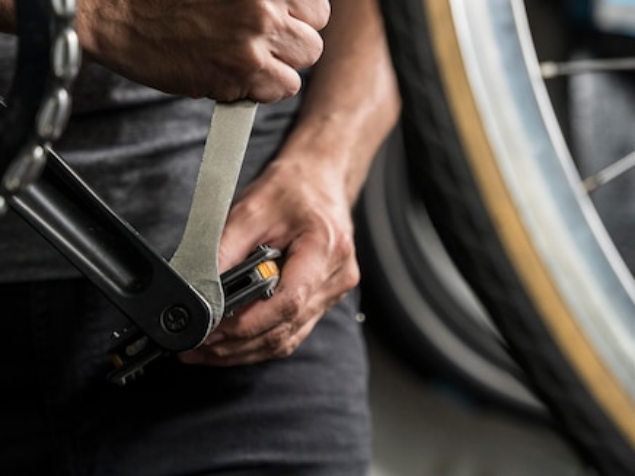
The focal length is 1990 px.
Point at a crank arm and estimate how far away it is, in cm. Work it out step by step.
Pixel: (114, 256)
Endpoints: (35, 181), (201, 341)
Span in pixels = sqrt((201 - 35)^2 + (341 - 181)^2) = 231 px
True span: about 11.2 cm
Distance from the camera = focal length * true span / span in pixels = 1990 * 11.2 / 231 = 96.5 cm
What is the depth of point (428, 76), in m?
1.240
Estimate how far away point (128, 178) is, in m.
1.185
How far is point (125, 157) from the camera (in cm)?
118.2
